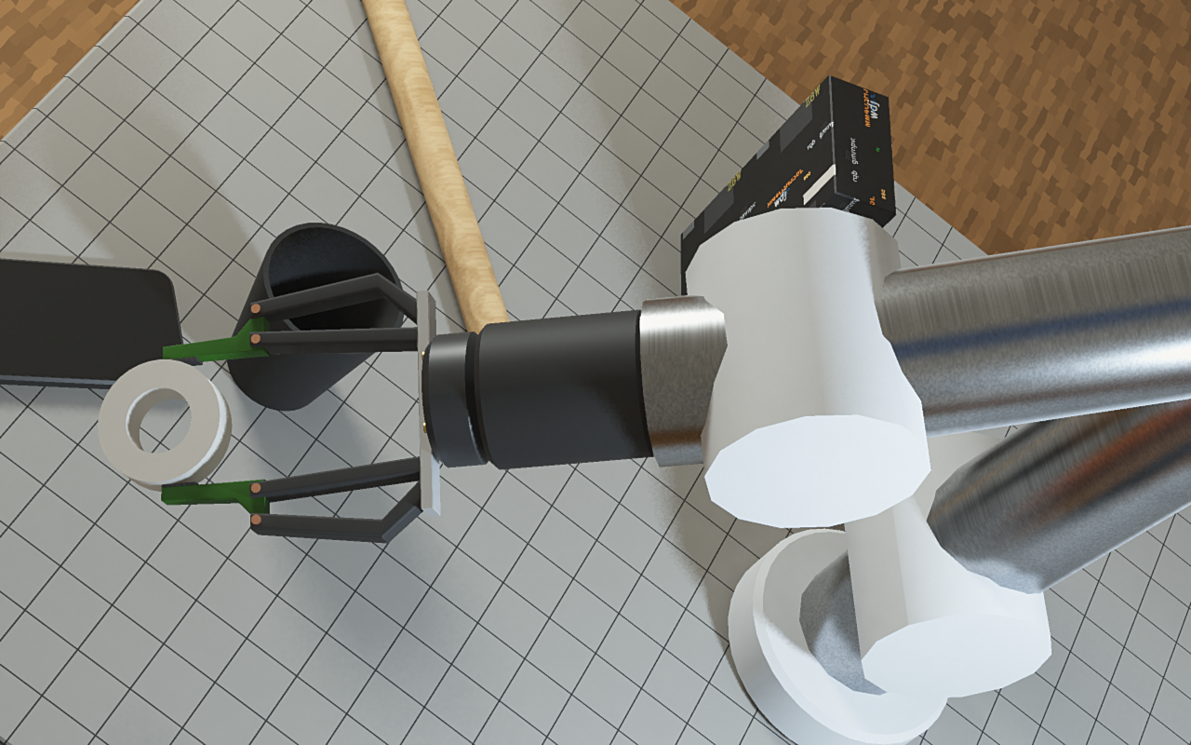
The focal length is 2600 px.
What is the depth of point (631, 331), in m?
1.17
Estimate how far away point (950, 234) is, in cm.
172.0
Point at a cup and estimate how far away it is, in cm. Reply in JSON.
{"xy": [300, 270], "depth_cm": 138.0}
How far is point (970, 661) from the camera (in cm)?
137.2
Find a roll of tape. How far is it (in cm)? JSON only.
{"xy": [139, 399], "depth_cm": 122.6}
